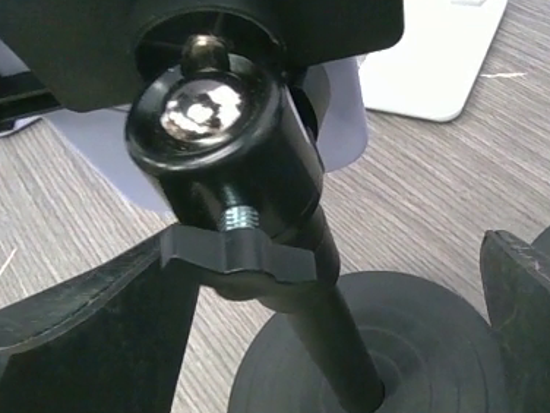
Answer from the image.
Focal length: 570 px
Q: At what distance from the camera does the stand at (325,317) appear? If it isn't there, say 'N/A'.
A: Roughly 15.3 centimetres from the viewpoint.
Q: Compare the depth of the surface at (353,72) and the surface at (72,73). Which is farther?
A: The surface at (353,72) is the farther one.
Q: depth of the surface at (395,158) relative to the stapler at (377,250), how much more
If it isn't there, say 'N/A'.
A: N/A
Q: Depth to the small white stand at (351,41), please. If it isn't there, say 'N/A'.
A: N/A
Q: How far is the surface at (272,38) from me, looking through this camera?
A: The surface at (272,38) sits about 9.6 centimetres away.
